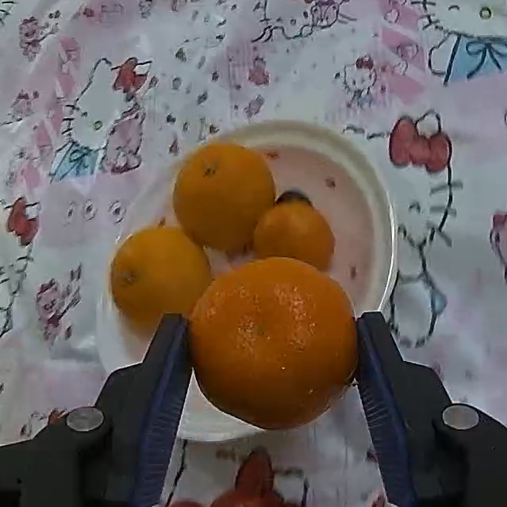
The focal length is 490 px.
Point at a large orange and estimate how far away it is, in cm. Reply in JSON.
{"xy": [272, 328], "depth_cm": 10.8}
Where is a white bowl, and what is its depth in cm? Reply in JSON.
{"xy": [312, 160], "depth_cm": 29.4}
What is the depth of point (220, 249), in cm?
29.2
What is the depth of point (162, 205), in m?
0.333
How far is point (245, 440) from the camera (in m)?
0.242
